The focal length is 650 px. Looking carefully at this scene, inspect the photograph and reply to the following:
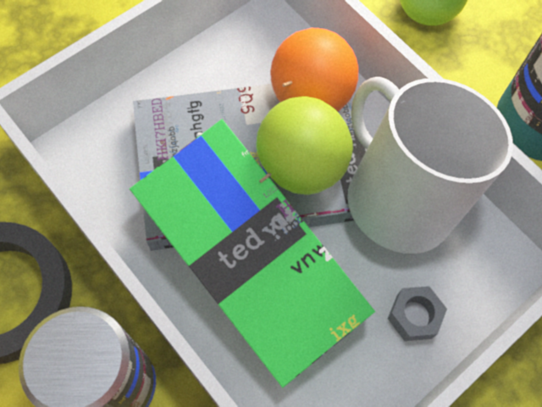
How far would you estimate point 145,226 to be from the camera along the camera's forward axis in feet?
1.73

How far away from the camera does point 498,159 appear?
0.46 meters

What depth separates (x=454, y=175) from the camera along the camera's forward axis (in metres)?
0.53

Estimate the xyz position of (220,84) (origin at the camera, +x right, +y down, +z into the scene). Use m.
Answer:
(-0.047, -0.112, 0.608)

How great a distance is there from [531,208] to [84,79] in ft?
1.29

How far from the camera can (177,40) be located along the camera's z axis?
0.61 metres

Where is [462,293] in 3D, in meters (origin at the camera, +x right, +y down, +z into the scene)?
(0.159, 0.075, 0.534)

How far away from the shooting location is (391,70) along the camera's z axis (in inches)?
22.35

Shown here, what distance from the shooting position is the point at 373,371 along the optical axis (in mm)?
508

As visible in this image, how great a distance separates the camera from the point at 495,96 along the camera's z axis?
613 mm

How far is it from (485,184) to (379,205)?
8.0 cm

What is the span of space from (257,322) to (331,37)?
232mm

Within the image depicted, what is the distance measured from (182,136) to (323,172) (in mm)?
149

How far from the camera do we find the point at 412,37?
2.090 ft

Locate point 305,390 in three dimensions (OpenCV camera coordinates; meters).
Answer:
(0.027, 0.145, 0.502)

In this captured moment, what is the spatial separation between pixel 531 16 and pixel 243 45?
294mm

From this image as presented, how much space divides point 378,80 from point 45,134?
0.988ft

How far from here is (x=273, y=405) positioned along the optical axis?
497 mm
